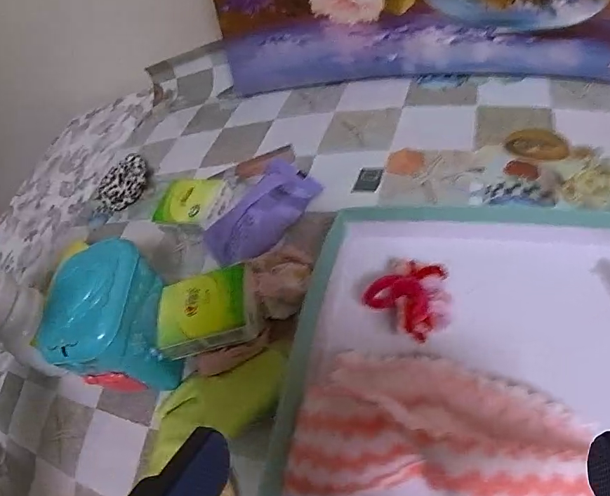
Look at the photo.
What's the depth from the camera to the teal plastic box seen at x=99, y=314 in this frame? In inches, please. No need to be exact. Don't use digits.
Nine inches.
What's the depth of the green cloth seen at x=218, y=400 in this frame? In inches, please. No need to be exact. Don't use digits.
Nine inches.
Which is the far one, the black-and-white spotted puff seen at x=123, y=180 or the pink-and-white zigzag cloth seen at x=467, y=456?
The black-and-white spotted puff.
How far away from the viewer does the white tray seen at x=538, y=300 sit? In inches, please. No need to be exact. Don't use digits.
Nine inches.
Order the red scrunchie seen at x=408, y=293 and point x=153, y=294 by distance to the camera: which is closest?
The red scrunchie seen at x=408, y=293.
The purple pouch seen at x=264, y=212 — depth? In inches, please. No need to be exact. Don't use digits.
Thirteen inches.
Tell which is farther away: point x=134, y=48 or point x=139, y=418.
Point x=134, y=48.
